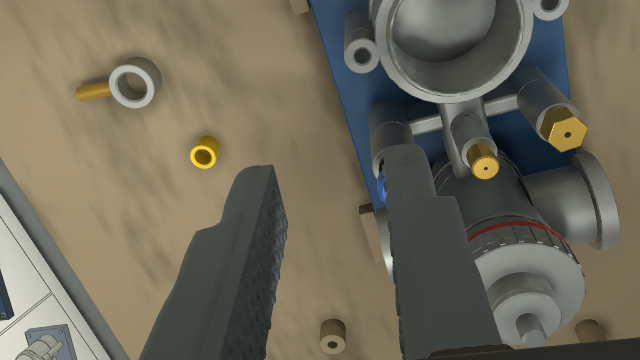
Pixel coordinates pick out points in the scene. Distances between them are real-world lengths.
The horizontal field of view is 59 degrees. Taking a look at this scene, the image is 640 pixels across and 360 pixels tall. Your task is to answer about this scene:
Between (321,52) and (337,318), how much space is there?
168 mm

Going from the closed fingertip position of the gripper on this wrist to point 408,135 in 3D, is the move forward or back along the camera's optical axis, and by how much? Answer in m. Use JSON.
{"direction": "forward", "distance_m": 0.082}

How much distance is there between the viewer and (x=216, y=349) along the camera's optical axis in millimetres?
91

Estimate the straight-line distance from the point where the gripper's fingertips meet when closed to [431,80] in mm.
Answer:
84

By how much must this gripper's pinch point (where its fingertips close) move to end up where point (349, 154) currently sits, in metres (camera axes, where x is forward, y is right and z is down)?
(0.142, 0.012, -0.015)

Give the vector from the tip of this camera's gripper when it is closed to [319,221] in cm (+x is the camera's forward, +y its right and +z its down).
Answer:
(16.3, -0.4, 2.1)

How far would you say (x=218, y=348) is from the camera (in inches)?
3.59

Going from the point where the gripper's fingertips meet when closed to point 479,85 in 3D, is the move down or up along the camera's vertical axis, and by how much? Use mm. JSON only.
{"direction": "up", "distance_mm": 36}

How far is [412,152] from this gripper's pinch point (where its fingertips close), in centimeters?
2.5

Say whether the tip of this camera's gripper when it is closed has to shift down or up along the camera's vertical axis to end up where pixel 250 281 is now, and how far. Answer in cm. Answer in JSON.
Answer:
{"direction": "down", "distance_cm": 1.8}

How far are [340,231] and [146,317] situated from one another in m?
0.14

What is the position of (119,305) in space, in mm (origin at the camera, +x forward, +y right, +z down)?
(353, -126, 79)

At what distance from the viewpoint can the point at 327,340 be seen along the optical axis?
33.9cm

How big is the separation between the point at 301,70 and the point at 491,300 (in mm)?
141

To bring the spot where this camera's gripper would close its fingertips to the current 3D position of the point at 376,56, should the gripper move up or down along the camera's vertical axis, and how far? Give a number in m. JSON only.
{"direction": "up", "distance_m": 0.046}

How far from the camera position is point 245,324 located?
104mm

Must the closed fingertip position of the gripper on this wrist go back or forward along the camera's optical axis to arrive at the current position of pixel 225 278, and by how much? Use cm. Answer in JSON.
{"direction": "back", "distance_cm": 4.5}

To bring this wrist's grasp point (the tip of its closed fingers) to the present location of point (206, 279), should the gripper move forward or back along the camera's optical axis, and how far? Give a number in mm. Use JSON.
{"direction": "back", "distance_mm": 45}

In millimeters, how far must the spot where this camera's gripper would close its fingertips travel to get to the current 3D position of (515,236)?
82

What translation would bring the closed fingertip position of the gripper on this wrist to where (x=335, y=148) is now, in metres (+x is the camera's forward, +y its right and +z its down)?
(0.141, 0.004, -0.018)
